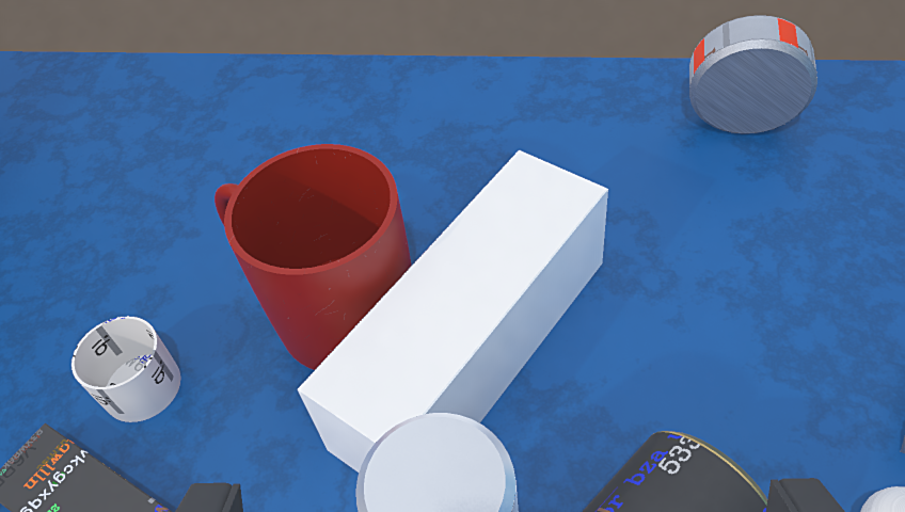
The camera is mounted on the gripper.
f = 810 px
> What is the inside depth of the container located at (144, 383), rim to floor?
41 millimetres.
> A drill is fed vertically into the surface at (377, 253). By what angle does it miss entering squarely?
90 degrees.
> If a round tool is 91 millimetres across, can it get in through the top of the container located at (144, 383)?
No.
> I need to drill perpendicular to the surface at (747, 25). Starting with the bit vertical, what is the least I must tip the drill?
14 degrees.
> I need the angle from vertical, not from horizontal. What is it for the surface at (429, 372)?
90 degrees.
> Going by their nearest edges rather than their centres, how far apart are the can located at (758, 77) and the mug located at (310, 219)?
240 millimetres.
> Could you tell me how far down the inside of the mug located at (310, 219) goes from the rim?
100 millimetres.
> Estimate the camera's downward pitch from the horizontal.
51 degrees.
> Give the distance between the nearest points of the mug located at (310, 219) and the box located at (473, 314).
6 millimetres.
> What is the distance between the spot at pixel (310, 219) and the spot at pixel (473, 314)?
146 millimetres.
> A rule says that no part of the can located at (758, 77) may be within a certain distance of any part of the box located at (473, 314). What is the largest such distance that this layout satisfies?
141 millimetres.
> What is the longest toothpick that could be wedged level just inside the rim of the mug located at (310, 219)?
90 millimetres.
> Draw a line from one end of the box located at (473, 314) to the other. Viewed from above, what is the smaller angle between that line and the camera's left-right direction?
53 degrees.
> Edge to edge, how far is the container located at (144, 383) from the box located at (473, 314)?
109 millimetres.
